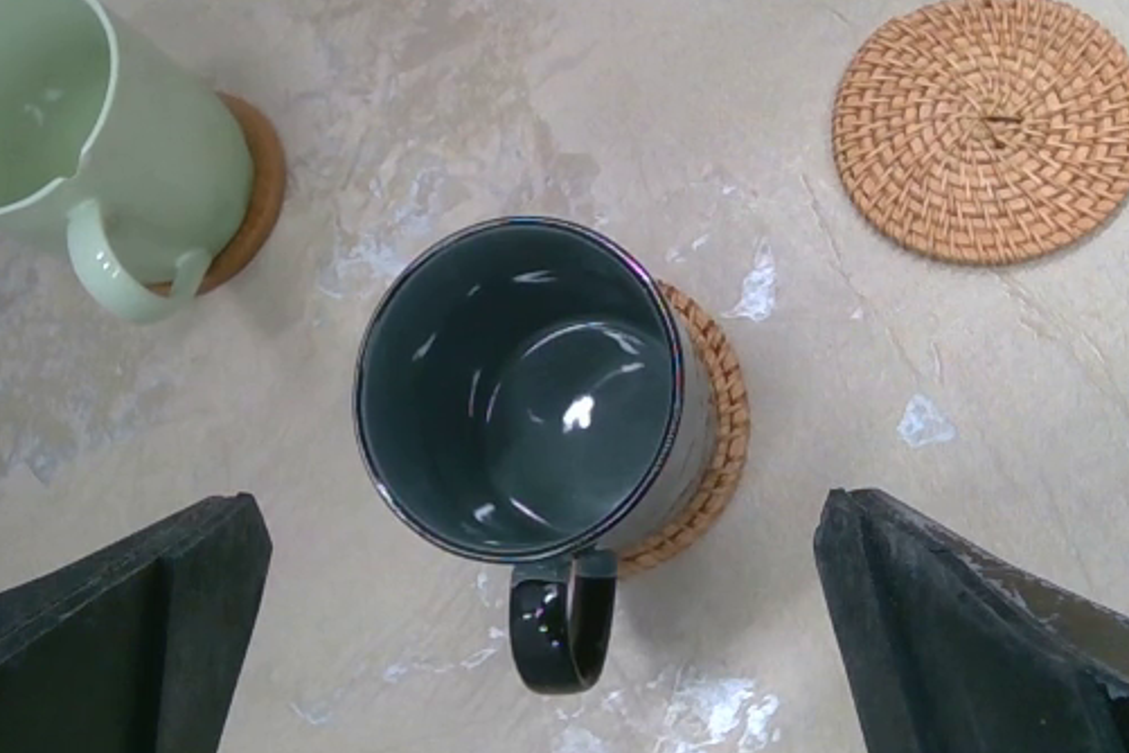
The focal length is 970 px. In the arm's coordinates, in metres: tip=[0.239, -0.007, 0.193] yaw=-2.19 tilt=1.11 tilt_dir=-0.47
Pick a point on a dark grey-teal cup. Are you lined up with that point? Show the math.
Dark grey-teal cup: at (530, 379)
Spot straight below the gripper: (727, 569)
Offset right in the picture ≈ -0.064 m
Offset up in the picture ≈ 0.064 m
Picture right, in the arm's axes = (cos(yaw), sin(yaw)) = (cos(-2.19), sin(-2.19)) = (-0.580, -0.814)
Picture up, in the arm's axes = (-sin(yaw), cos(yaw)) = (0.814, -0.580)
Move = offset right × picture right + offset up × picture up = -0.064 × (-0.580, -0.814) + 0.064 × (0.814, -0.580) = (0.089, 0.015) m
Target = tip + move = (0.239, -0.007) + (0.089, 0.015) = (0.328, 0.008) m
Distance to move = √(0.089² + 0.015²) = 0.090 m
Lined up (within 0.02 m)? 0.090 ≥ 0.02, so no
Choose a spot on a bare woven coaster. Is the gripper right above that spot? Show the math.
Bare woven coaster: at (990, 102)
Spot straight below the gripper: (727, 569)
Offset right in the picture ≈ 0.094 m
Offset up in the picture ≈ 0.151 m
Picture right, in the arm's axes = (cos(yaw), sin(yaw)) = (cos(-2.19), sin(-2.19)) = (-0.580, -0.814)
Picture up, in the arm's axes = (-sin(yaw), cos(yaw)) = (0.814, -0.580)
Move = offset right × picture right + offset up × picture up = 0.094 × (-0.580, -0.814) + 0.151 × (0.814, -0.580) = (0.068, -0.164) m
Target = tip + move = (0.239, -0.007) + (0.068, -0.164) = (0.307, -0.171) m
Distance to move = √(0.068² + (-0.164)²) = 0.178 m
Lined up (within 0.02 m)? 0.178 ≥ 0.02, so no
